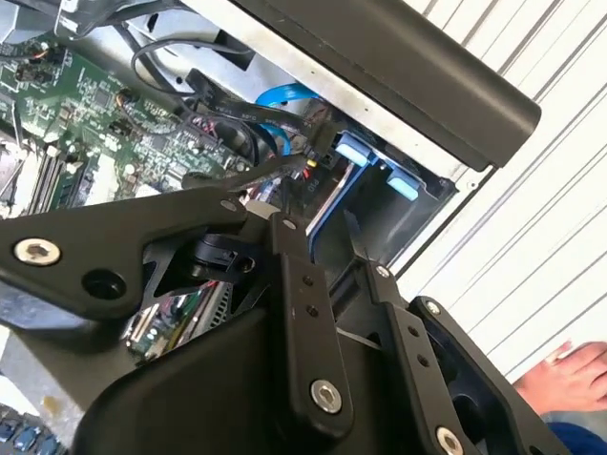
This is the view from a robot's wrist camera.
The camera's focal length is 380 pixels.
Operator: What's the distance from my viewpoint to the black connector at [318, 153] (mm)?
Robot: 152 mm
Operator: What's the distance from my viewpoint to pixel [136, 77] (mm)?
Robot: 322 mm
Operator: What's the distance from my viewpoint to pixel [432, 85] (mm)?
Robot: 159 mm
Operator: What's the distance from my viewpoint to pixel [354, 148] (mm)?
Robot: 182 mm
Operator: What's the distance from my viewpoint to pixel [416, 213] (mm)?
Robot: 209 mm
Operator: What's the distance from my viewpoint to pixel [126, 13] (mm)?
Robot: 204 mm
